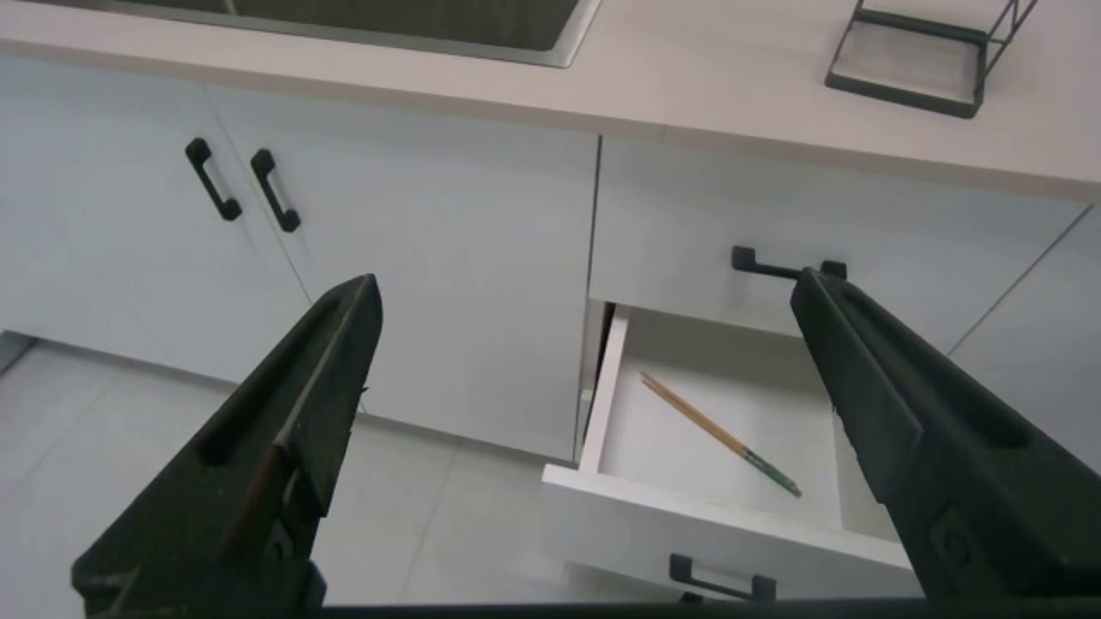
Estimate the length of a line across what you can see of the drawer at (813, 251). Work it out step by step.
Physical span: about 33.7 cm
Edges: (595, 220), (1014, 280)
Apparent span = sqrt((1014 - 595)^2 + (280 - 220)^2) = 423 px
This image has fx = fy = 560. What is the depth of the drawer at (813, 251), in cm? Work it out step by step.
Distance from the camera = focal length * physical span / apparent span = 560 * 33.7 / 423 = 44.6 cm
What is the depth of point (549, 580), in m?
0.870
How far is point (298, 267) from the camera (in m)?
0.652
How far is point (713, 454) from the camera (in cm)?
64.6
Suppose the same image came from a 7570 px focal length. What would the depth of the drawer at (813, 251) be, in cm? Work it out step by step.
Distance from the camera = focal length * physical span / apparent span = 7570 * 33.7 / 423 = 603.1 cm
